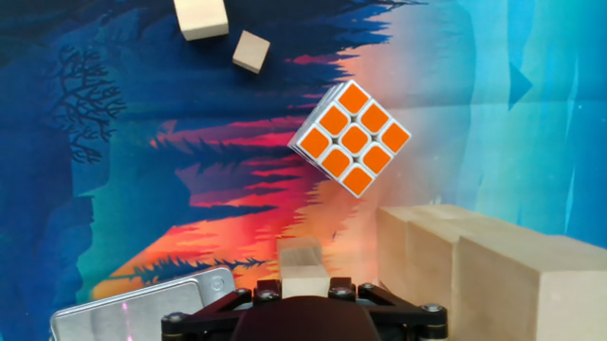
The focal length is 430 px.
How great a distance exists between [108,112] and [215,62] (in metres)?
0.08

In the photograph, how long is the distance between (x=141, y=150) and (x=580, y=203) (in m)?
0.36

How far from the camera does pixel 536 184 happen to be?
0.36m

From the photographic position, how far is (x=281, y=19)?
0.31 meters

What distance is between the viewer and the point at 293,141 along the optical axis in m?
0.30

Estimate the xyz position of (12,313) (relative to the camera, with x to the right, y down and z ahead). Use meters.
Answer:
(-0.209, 0.097, 0.303)

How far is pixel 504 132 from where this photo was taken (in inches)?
13.73

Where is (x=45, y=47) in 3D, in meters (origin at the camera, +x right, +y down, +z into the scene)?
(-0.177, -0.087, 0.290)

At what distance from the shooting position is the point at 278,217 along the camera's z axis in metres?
0.33

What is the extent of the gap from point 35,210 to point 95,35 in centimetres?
12.8

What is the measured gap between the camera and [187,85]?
1.006ft

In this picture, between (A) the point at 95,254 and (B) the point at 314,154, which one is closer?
(B) the point at 314,154

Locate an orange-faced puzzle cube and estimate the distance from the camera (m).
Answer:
(347, 137), 0.272 m

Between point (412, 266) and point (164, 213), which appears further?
point (164, 213)

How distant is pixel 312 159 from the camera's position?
27.6 centimetres

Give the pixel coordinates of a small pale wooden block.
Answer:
(303, 268)

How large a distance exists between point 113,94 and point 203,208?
10.1 centimetres

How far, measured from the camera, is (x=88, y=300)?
0.31 metres

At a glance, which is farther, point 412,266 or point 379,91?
point 379,91
